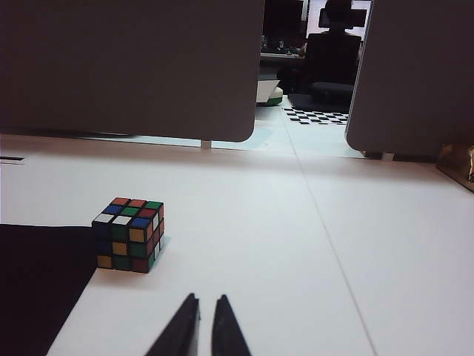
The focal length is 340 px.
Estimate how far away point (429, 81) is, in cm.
66.6
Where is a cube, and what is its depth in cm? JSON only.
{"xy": [129, 228], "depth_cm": 34.3}
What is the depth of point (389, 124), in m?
0.71
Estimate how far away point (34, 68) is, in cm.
66.1
